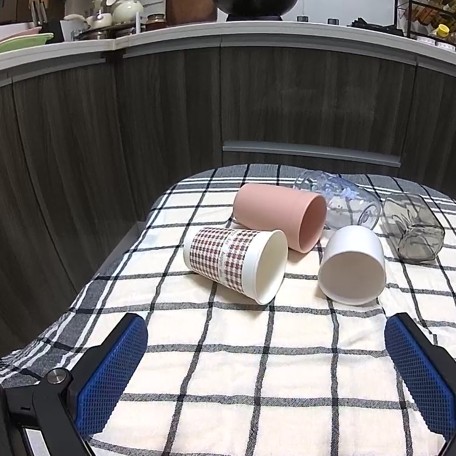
For a person standing opposite the camera and facing it, which side of the white cup at (352, 265) is the pink cup at (281, 216) on from their point of view, left or right?
Options: right | left
Answer: right
Does a tool sliding straight from the white cup at (352, 265) to the plaid paper cup at (234, 262) move toward the image's left edge?
Options: yes | no
Answer: yes
